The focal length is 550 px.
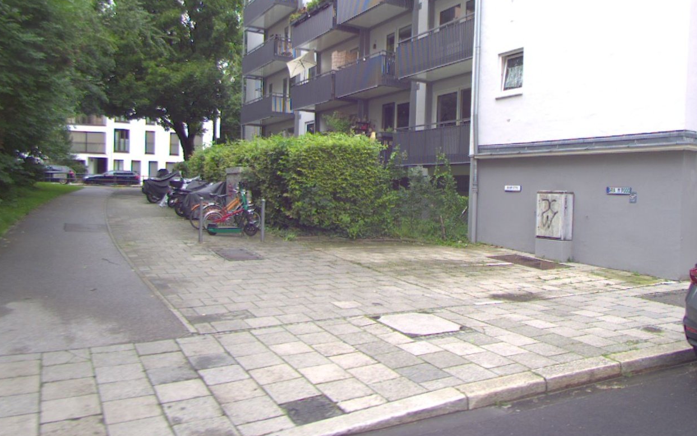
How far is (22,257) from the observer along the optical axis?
865 centimetres

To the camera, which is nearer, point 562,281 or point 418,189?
point 562,281

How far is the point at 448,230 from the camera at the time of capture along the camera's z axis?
1432cm

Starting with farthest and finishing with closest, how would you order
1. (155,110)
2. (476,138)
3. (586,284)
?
1. (155,110)
2. (476,138)
3. (586,284)

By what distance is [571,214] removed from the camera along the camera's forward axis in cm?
1140

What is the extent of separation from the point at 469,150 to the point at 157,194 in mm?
15687

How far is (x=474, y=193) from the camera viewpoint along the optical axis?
14.0 meters

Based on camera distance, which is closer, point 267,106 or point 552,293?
point 552,293

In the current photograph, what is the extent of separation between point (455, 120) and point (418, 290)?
1101cm

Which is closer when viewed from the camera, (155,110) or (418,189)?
(418,189)

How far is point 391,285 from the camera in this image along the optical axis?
8.02 metres

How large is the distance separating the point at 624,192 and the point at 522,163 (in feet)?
8.79

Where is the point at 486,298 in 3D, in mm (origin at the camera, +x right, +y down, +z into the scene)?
(1877, 1045, 7445)

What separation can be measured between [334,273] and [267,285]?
4.51 feet

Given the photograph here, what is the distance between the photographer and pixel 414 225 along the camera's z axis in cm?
1444

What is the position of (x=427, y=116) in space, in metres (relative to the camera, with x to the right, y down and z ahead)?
(2.72, -3.35, 18.83)

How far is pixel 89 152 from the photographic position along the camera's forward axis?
5966cm

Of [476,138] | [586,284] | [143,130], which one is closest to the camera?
[586,284]

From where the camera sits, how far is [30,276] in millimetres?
7552

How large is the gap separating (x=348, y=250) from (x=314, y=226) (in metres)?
2.46

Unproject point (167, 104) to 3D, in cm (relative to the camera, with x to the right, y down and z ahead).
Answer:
(-1149, -697, 3548)

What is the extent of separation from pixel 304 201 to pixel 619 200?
6796 millimetres

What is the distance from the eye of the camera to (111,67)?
1401 inches
